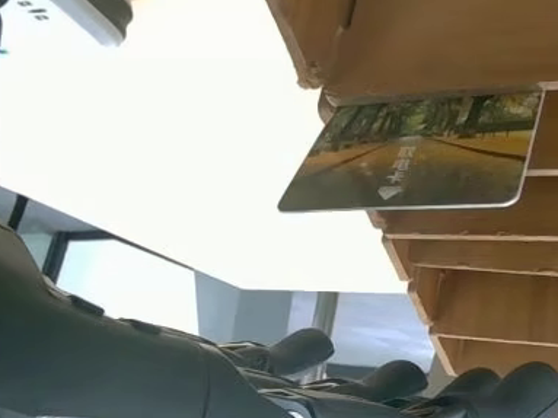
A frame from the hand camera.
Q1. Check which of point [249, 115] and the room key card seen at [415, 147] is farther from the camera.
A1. Point [249, 115] is deeper.

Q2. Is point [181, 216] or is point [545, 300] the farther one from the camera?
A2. My answer is point [181, 216].

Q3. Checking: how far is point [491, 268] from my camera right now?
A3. Approximately 0.182 meters.

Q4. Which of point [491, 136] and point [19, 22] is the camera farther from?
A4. Looks like point [19, 22].

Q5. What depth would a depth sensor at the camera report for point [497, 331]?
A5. Roughly 0.199 meters.

